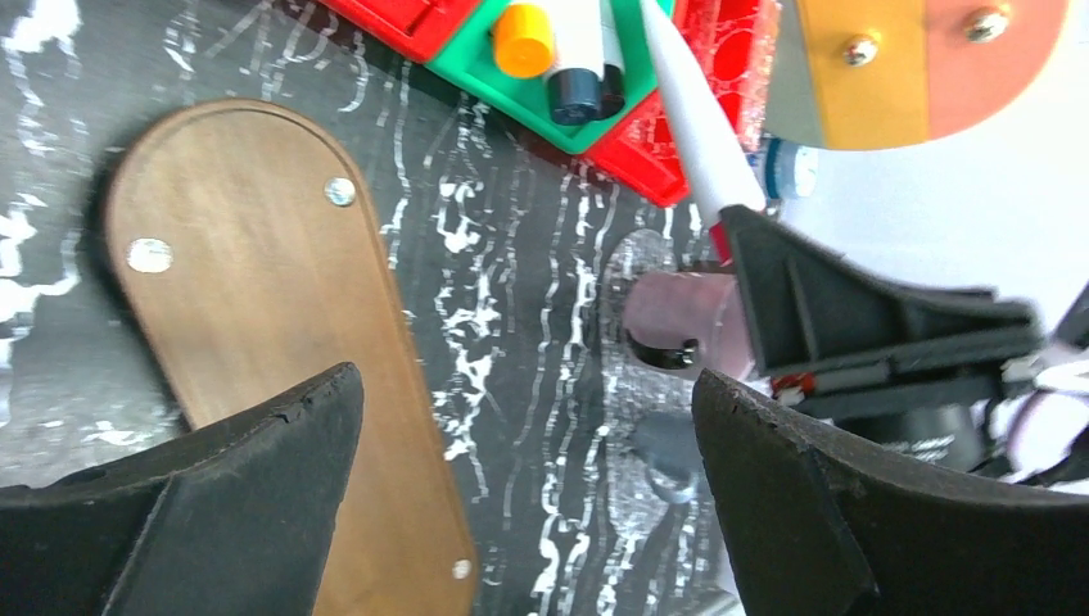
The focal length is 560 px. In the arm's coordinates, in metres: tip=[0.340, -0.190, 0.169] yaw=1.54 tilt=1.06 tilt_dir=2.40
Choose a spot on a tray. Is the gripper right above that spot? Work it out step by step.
Tray: pixel (244, 257)
Spot straight below the gripper: (298, 324)
Offset right in the picture ≈ -0.020 m
Offset up in the picture ≈ 0.028 m
Picture right, in the arm's axes = (cos(yaw), sin(yaw)) = (cos(1.54), sin(1.54)) = (0.031, 1.000)
Picture up, in the arm's axes = (-sin(yaw), cos(yaw)) = (-1.000, 0.031)
Move = offset right × picture right + offset up × picture up = -0.020 × (0.031, 1.000) + 0.028 × (-1.000, 0.031) = (-0.029, -0.019) m
New position = tip + move = (0.340, -0.190) + (-0.029, -0.019) = (0.311, -0.209) m
Distance to move = √((-0.029)² + (-0.019)²) = 0.035 m
Lined up (within 0.02 m)? 0.035 ≥ 0.02, so no
